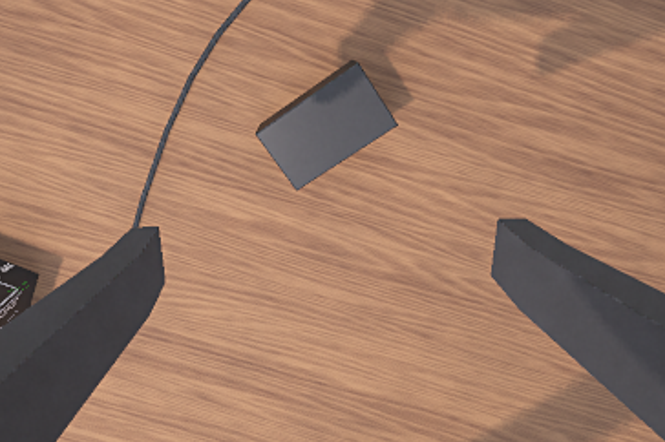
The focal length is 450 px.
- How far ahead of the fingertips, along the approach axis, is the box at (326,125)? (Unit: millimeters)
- 115 mm
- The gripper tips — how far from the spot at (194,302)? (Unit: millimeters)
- 199 mm
